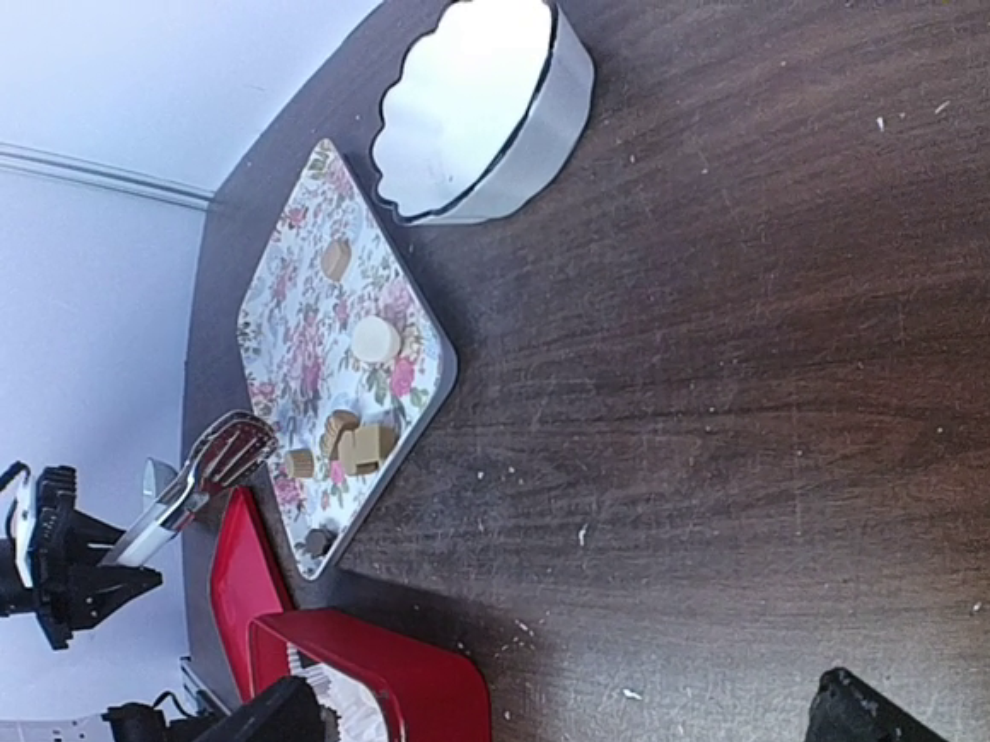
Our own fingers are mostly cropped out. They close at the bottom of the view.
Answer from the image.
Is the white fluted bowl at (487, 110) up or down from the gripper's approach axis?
Up
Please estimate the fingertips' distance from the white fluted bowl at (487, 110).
About 301 mm
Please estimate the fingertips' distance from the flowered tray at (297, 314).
About 421 mm
